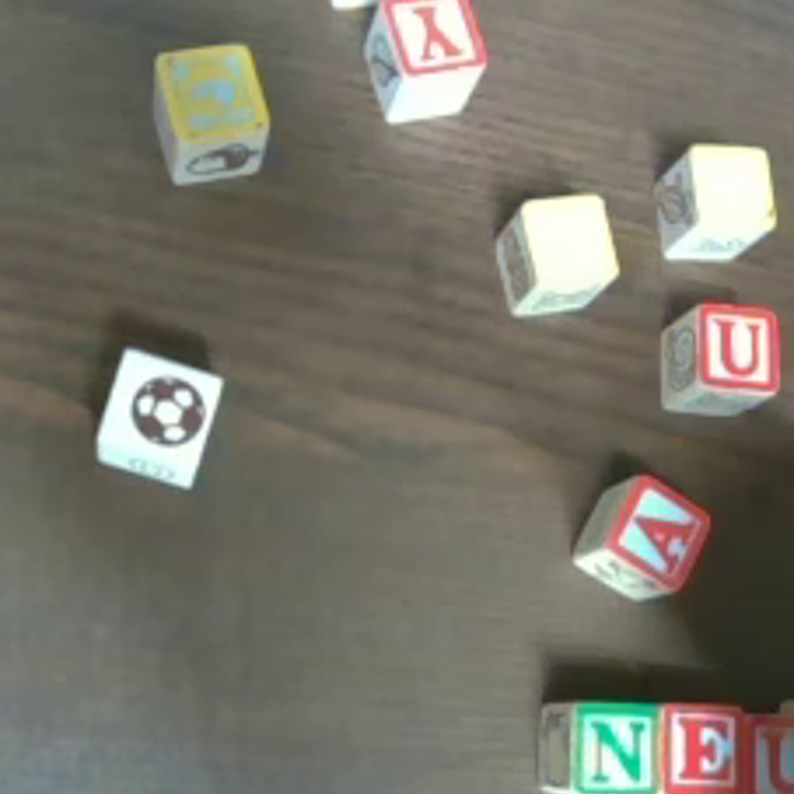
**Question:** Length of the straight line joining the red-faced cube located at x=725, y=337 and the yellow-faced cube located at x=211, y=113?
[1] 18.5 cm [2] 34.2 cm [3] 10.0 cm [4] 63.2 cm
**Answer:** 1

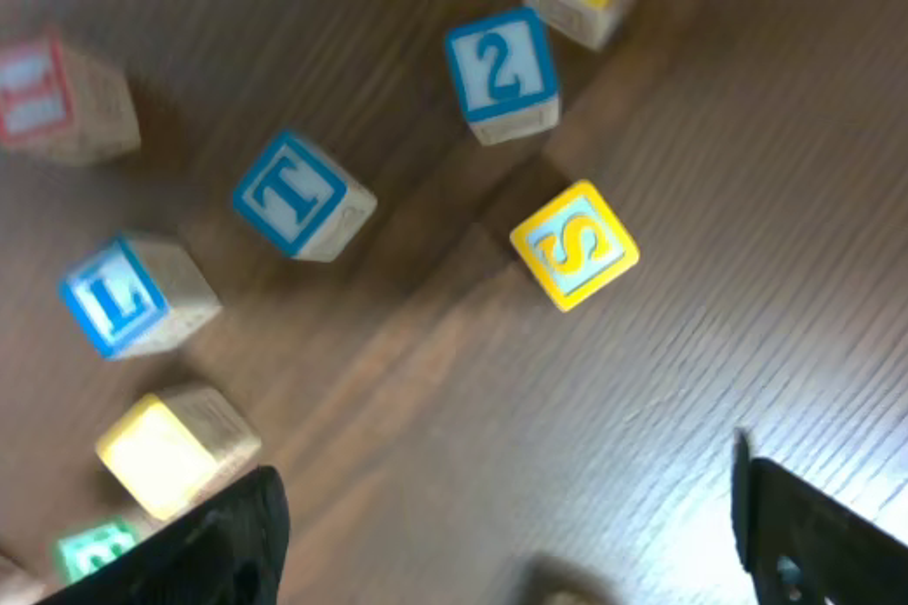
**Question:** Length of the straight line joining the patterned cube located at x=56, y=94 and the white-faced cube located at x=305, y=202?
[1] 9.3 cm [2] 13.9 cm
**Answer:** 1

